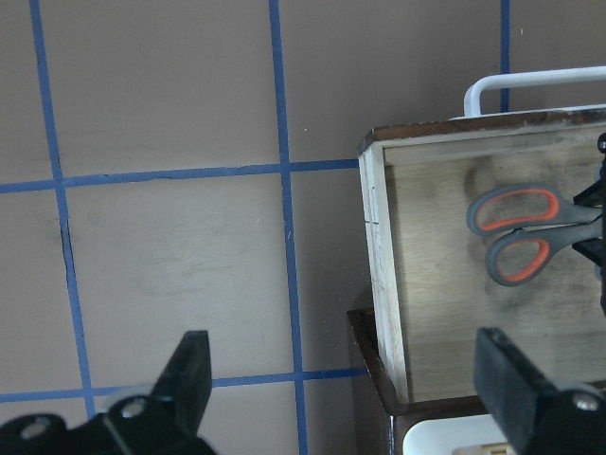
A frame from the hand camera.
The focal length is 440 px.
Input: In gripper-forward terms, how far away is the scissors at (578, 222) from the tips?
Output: Along where the gripper points, the separation between its tips and the scissors at (578, 222) is 20.3cm.
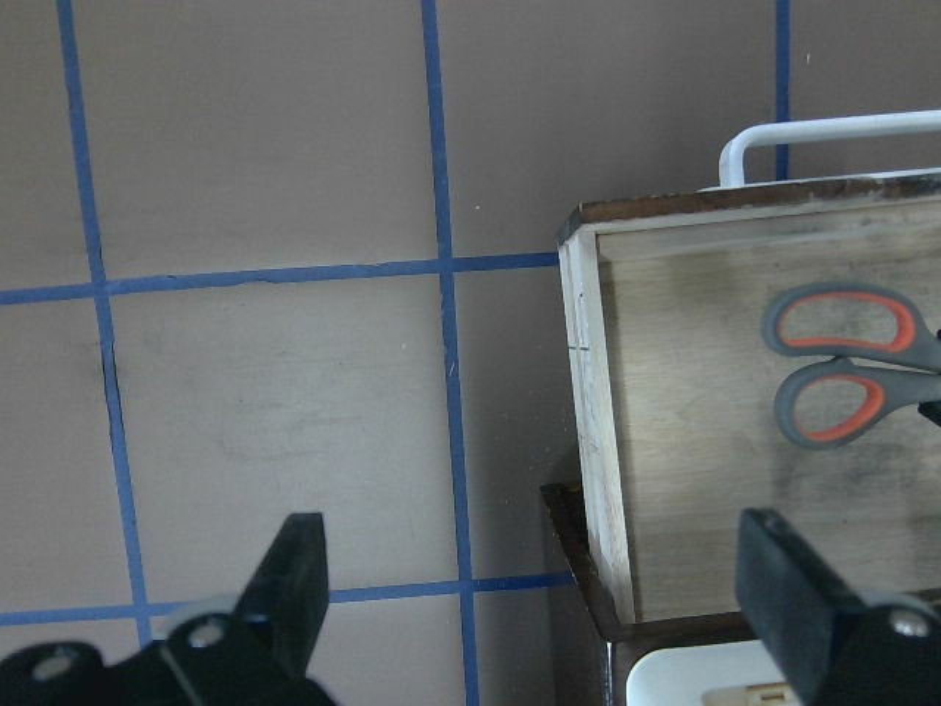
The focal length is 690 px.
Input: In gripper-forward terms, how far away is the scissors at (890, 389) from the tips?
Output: Along where the gripper points, the separation between its tips and the scissors at (890, 389) is 22.0cm.
